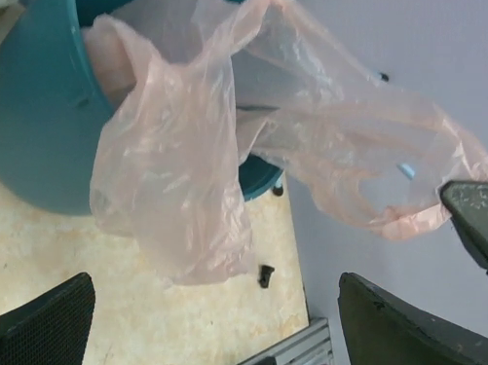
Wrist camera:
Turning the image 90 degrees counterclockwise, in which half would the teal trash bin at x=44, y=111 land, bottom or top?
bottom
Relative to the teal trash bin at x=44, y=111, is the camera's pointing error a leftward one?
no
